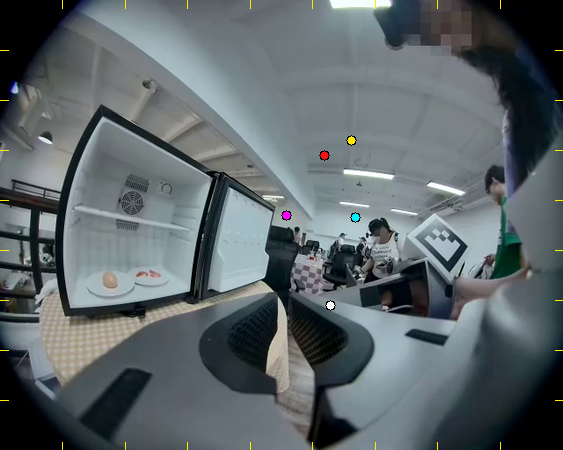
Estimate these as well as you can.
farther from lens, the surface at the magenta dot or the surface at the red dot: the surface at the magenta dot
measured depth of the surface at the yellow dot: 2.55 m
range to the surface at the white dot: 0.08 m
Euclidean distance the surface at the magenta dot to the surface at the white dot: 5.15 m
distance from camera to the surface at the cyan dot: 5.18 m
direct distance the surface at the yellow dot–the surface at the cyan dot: 3.43 m
